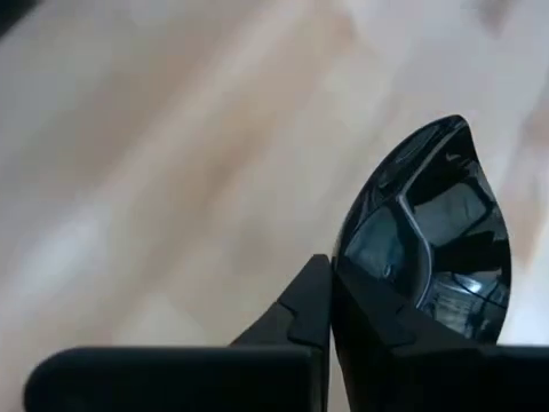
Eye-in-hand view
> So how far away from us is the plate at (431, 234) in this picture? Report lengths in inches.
~4.9in
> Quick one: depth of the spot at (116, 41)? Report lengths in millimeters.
~189mm
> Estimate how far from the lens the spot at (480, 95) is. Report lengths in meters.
~0.247m
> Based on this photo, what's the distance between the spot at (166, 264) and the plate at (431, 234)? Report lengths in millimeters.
~114mm
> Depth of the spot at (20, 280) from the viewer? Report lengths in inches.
~6.1in
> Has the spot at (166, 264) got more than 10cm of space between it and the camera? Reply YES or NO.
YES
